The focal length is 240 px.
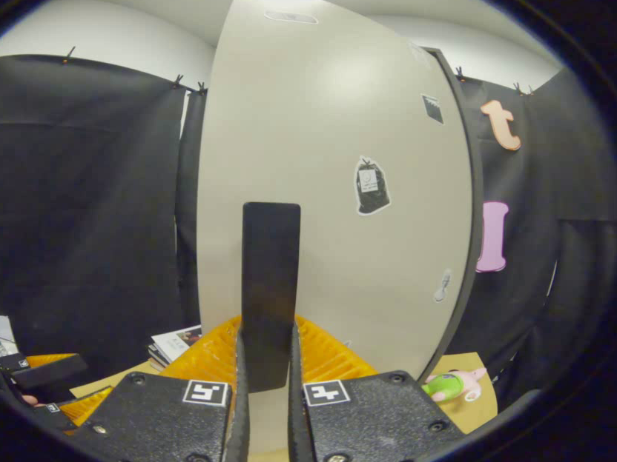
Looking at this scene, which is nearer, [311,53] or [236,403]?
[236,403]

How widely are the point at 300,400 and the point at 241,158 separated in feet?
0.501

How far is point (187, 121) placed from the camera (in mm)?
1003

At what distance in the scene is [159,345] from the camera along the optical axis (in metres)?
0.577

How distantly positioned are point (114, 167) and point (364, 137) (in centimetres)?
104.8

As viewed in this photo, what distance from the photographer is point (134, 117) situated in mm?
747

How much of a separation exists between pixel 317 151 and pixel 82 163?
1026mm

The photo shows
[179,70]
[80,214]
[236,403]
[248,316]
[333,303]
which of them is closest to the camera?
[236,403]

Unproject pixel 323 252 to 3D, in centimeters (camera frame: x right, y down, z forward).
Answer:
(1.1, 1.7, 16.2)

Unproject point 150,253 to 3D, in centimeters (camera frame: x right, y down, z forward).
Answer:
(-70.4, 12.3, 90.3)

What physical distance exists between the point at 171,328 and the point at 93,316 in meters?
0.426

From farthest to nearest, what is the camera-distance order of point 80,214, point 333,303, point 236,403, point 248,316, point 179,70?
point 179,70, point 80,214, point 333,303, point 248,316, point 236,403

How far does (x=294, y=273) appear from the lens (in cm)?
12.3

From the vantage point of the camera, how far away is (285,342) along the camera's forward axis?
0.127 m

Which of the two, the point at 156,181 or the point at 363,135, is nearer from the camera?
the point at 363,135

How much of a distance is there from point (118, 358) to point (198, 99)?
1609 millimetres

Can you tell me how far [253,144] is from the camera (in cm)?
14.7

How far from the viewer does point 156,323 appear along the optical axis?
3.030 ft

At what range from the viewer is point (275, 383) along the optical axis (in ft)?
0.421

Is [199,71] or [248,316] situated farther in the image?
[199,71]

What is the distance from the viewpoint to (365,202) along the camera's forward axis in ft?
0.550

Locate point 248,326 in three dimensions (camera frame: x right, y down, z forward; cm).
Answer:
(-3.2, 6.1, 12.1)

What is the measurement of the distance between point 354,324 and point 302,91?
205mm
